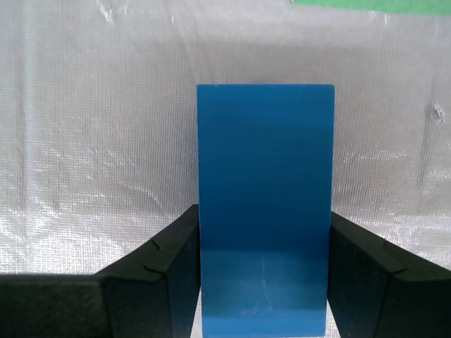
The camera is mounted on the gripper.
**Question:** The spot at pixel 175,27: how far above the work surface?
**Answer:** 0.0 cm.

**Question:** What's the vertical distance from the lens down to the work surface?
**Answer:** 12.0 cm.

